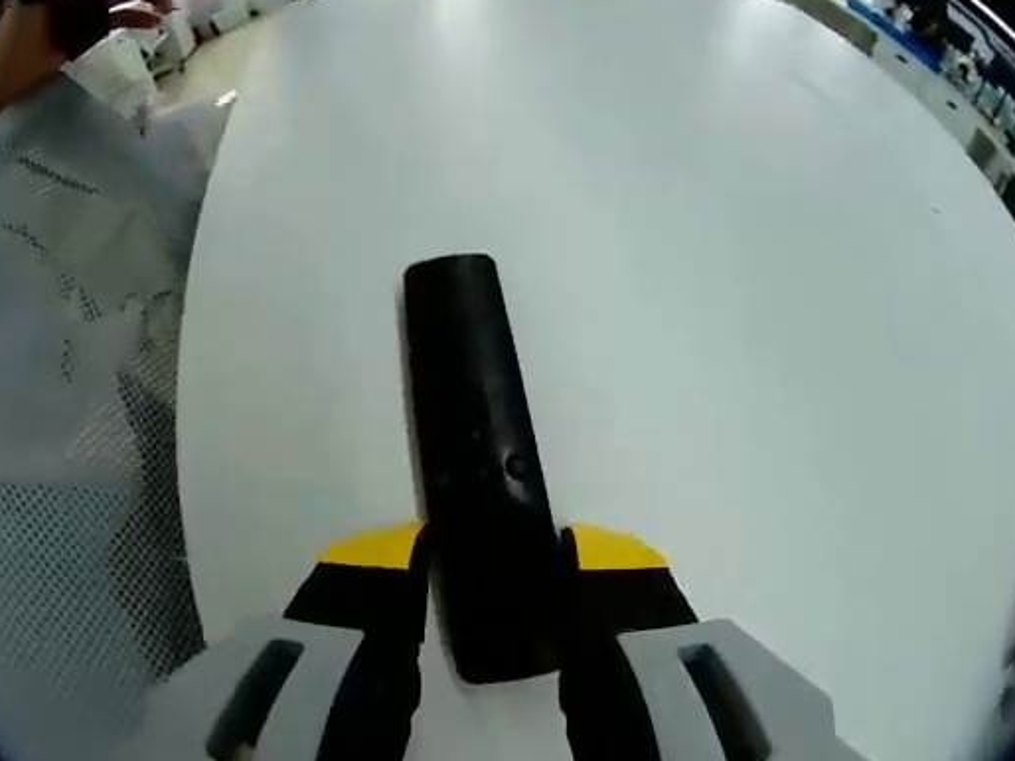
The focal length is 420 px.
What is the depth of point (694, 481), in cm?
13.0
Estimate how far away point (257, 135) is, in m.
0.24
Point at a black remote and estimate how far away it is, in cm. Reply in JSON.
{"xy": [494, 540], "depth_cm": 10.2}
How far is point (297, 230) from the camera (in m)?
0.19
